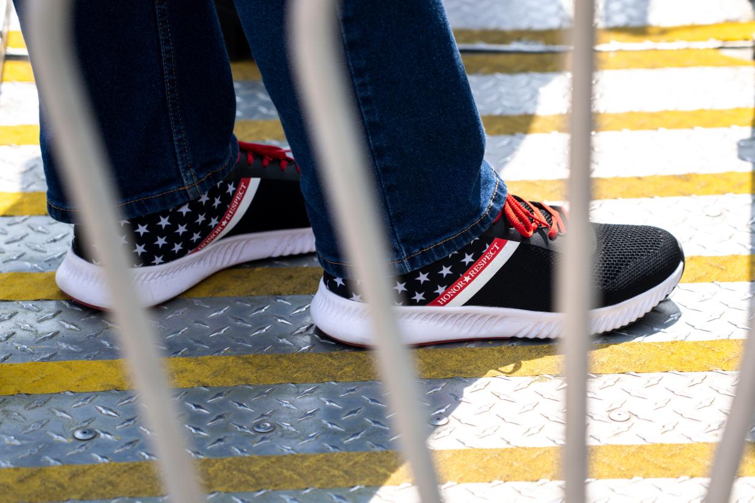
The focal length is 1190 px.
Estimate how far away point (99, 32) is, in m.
0.930
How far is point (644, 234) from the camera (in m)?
1.012
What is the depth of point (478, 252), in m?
0.948
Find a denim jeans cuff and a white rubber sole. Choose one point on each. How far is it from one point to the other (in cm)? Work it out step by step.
Denim jeans cuff: pixel (439, 246), depth ≈ 92.4 cm
White rubber sole: pixel (473, 319), depth ≈ 97.3 cm
Gap across the image ≈ 6.7 cm
Depth gap = 97.3 - 92.4 = 4.9 cm
Total distance = √(gap across the image² + depth gap²) = √(6.7² + 4.9²) = 8.3 cm
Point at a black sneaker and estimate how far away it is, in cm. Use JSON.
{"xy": [512, 282], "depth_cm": 96.5}
